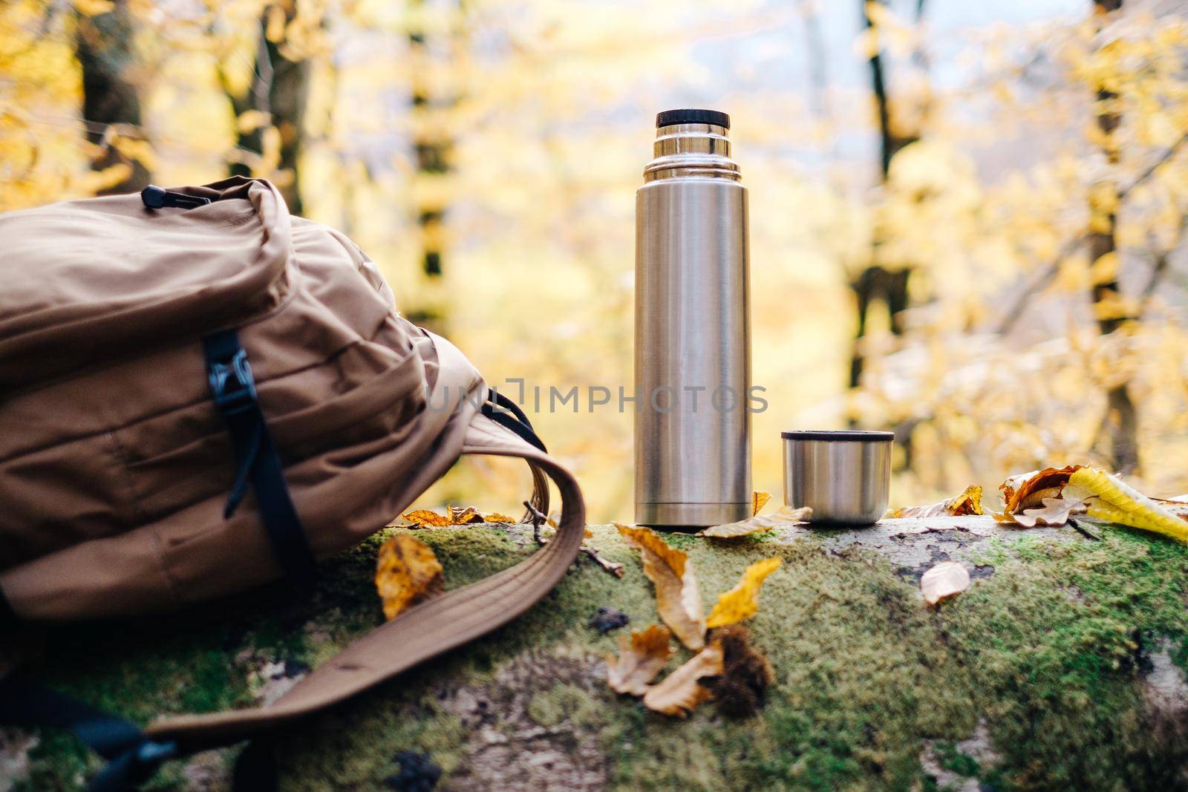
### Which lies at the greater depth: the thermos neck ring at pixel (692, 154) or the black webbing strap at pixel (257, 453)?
The thermos neck ring is further away.

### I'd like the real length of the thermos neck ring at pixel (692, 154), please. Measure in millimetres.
It's about 52 millimetres long.

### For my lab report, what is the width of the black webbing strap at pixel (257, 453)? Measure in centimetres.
Something like 2 centimetres.

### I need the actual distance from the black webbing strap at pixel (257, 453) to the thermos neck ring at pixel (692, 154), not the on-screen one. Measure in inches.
About 14 inches, straight-line.

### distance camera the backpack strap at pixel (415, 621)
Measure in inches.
About 21 inches from the camera.

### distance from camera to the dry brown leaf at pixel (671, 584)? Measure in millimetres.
Roughly 598 millimetres from the viewpoint.

